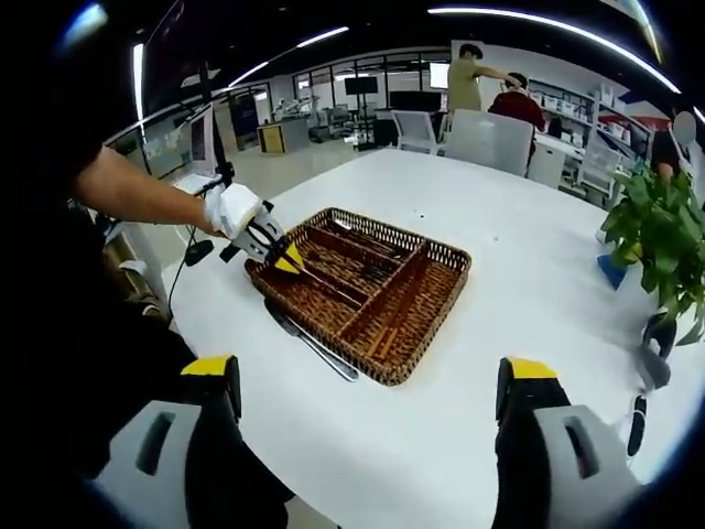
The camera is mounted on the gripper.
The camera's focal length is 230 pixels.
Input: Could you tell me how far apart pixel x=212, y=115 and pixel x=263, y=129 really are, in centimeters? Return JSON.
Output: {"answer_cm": 503.2}
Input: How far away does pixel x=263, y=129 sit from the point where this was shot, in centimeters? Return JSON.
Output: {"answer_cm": 440.4}
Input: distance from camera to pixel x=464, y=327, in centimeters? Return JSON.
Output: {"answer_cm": 32.6}
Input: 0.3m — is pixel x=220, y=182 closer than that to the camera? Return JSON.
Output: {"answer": false}
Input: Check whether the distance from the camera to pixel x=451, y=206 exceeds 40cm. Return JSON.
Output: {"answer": true}
